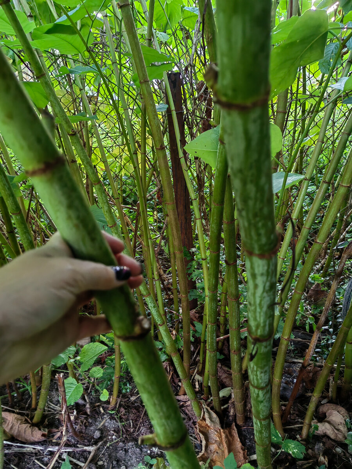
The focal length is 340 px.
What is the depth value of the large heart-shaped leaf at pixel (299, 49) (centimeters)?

40.1

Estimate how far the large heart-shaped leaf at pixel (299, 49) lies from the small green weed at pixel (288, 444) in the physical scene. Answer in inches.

23.7

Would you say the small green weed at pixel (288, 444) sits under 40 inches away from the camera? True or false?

true

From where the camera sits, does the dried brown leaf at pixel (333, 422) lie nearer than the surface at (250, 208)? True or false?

false

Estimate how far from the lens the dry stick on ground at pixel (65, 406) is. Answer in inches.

25.8

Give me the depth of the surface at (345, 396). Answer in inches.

28.1

